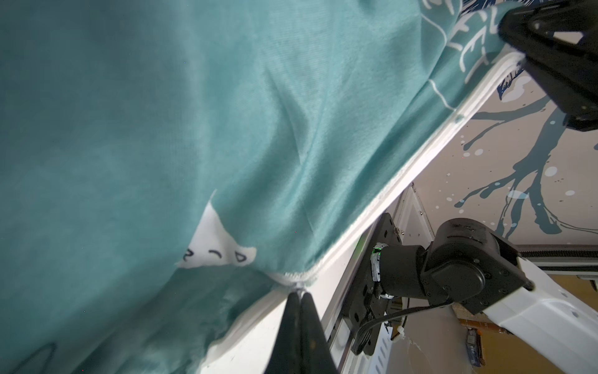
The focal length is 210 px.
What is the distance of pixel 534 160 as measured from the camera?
0.399 m

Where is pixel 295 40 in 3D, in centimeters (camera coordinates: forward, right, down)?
(8.5, -0.1, -5.4)

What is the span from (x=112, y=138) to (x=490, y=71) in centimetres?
20.1

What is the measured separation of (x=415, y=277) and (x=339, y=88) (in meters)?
0.243

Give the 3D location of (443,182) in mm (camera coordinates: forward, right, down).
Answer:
(509, 356, -3)

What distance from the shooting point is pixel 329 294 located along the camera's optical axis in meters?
0.235

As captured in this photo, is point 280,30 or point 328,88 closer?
point 280,30

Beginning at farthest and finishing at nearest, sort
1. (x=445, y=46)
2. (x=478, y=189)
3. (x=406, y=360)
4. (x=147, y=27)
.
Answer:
1. (x=478, y=189)
2. (x=406, y=360)
3. (x=445, y=46)
4. (x=147, y=27)

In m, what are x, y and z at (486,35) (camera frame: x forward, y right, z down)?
(0.134, 0.121, -0.089)

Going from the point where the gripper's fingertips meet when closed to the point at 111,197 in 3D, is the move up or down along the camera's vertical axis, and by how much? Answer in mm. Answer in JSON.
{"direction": "up", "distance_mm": 46}

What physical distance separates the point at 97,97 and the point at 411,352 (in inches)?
17.90

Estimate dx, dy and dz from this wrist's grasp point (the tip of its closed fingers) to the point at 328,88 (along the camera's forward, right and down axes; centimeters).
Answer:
(0.5, 1.5, -9.3)

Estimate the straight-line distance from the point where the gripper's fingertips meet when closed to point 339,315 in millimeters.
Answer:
174

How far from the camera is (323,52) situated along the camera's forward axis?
9.3cm

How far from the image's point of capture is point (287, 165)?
96 millimetres

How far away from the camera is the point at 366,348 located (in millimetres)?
245

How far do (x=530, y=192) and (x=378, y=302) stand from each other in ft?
1.387

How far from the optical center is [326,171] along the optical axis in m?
0.106

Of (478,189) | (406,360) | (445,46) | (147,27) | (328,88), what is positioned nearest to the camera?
(147,27)

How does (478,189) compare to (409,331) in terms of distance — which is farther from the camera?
(478,189)

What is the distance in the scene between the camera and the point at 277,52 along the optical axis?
8.2 centimetres

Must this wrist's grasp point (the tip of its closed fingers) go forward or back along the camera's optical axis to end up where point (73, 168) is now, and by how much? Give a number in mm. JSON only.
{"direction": "back", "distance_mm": 29}

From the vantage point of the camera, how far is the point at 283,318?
0.077m

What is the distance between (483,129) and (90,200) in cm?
57.8

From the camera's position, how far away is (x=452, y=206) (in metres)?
0.525

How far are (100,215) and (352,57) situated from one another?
0.125 m

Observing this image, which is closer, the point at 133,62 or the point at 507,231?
the point at 133,62
